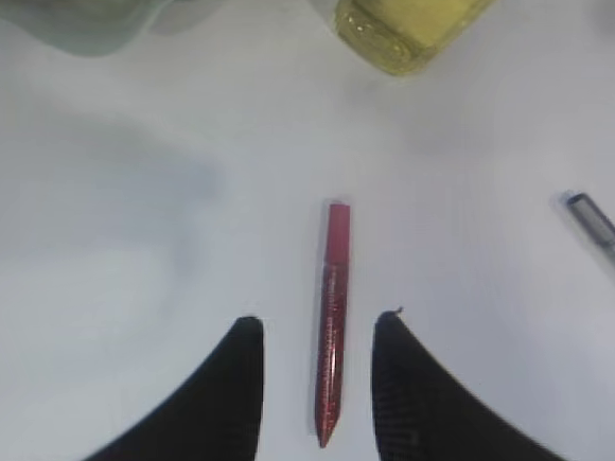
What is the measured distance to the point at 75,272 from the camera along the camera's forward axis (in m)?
0.273

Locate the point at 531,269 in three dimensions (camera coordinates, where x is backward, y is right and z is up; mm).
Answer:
(-303, 129, -23)

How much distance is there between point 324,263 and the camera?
28.0 centimetres

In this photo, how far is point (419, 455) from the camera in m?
0.077

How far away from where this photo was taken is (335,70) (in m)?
0.291

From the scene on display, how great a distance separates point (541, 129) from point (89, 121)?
9.96 inches

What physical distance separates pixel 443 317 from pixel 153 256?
16.3cm

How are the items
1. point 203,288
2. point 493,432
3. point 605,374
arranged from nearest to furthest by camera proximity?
point 493,432 → point 203,288 → point 605,374

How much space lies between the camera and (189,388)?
0.088 meters

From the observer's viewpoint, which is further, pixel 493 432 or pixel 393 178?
pixel 393 178

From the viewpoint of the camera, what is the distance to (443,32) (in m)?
0.231

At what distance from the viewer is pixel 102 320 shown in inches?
10.80

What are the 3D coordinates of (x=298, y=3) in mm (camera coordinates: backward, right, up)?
(-289, -5, 126)

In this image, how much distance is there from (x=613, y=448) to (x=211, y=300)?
0.247m

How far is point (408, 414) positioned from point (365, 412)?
0.217m

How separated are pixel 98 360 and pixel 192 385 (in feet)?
0.687

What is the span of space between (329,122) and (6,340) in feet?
0.663

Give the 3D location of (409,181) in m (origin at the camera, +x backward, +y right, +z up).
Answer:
(-0.295, 0.058, 0.028)

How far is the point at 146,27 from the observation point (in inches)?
10.99

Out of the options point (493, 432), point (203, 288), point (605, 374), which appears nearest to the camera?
point (493, 432)

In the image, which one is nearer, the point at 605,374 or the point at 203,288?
the point at 203,288

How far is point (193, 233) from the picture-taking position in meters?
0.280

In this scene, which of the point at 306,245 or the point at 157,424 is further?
the point at 306,245
